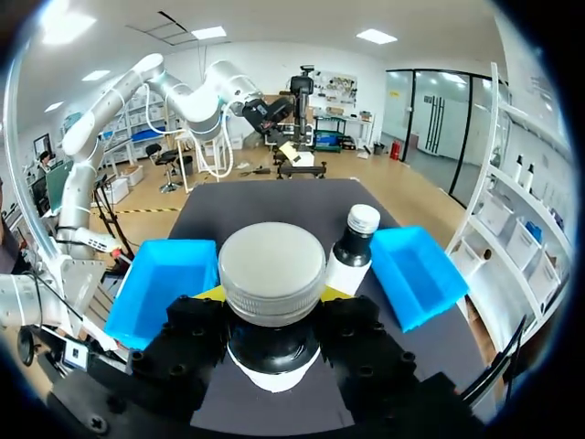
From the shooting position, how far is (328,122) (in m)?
3.827

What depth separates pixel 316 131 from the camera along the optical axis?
146.79 inches

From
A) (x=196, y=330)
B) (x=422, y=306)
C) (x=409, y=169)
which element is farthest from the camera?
(x=409, y=169)

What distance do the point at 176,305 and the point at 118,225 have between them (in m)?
1.491

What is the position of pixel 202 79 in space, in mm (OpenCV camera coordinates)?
(-1697, -2886, 3133)

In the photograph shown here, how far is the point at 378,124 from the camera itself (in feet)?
13.541

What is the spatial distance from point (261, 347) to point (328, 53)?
4.873 meters

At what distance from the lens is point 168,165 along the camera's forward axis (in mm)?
2614

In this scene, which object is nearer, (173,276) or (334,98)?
(173,276)

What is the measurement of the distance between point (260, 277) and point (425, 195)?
324.6 cm

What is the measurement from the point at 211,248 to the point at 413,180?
3.554 m

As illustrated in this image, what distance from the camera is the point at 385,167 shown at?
318.4 cm

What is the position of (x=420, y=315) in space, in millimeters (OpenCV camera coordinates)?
(225, 164, 221)

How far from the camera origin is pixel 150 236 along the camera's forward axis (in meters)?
1.520

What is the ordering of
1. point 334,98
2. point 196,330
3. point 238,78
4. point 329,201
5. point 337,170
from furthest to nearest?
point 334,98, point 337,170, point 329,201, point 238,78, point 196,330

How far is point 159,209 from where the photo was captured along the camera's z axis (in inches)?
73.73

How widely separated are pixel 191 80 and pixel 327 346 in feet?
15.305

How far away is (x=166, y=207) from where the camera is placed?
192.4 cm

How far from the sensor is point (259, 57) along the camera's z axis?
3.065m

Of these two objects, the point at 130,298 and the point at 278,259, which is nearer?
the point at 278,259

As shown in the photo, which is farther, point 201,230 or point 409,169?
point 409,169

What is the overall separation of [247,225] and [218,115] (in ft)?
1.046

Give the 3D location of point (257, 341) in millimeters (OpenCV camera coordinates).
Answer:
(-12, 63, 80)
